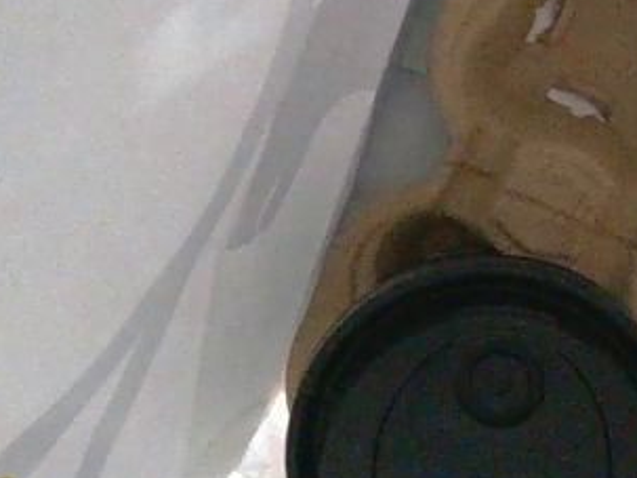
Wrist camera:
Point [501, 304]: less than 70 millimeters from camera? Nope
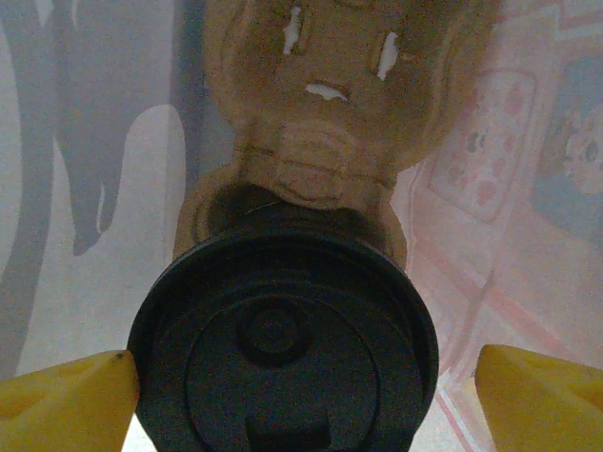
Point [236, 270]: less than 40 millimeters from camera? Nope
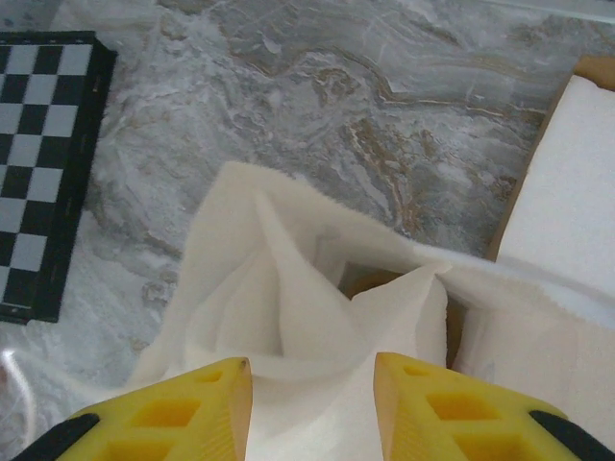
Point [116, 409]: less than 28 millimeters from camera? Nope
